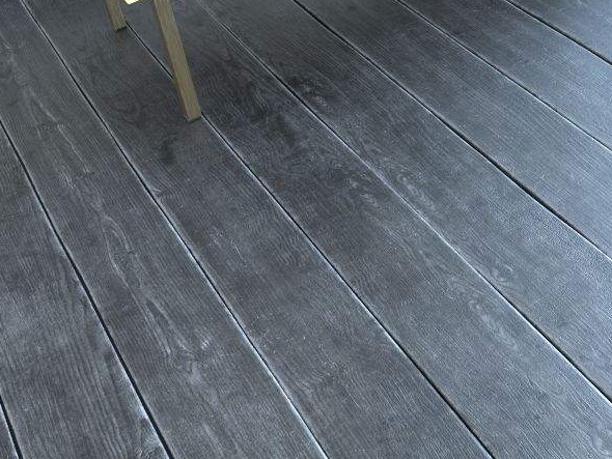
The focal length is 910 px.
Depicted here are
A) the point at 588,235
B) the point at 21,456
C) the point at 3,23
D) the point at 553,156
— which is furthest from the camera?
the point at 3,23

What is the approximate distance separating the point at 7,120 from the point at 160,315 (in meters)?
0.67

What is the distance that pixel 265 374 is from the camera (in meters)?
1.34

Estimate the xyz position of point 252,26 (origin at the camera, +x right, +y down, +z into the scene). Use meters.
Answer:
(-0.12, -0.45, 1.99)

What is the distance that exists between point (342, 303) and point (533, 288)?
0.28 m

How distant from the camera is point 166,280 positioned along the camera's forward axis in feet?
4.92

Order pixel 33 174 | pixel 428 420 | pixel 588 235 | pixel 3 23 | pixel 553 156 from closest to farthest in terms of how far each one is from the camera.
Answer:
pixel 428 420 < pixel 588 235 < pixel 553 156 < pixel 33 174 < pixel 3 23

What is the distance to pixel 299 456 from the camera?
1.25 m

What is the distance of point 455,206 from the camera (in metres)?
1.51

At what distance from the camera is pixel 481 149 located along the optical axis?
5.25 feet

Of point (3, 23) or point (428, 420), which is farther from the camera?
point (3, 23)

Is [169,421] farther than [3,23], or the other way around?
[3,23]

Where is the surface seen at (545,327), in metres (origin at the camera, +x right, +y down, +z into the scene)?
(0.34, 0.14, 1.32)

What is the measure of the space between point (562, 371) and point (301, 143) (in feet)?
2.11

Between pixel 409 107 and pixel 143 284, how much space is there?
59cm

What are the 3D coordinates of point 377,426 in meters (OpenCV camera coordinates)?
(0.09, 0.26, 1.26)

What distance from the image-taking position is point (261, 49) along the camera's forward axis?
1.92m

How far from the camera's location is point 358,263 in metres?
1.46

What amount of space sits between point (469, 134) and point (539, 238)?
277mm

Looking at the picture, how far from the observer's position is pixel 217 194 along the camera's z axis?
1.62 metres

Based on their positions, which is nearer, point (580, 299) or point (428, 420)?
point (428, 420)

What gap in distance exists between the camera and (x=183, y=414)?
1319 millimetres

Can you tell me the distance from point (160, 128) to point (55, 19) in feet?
1.85
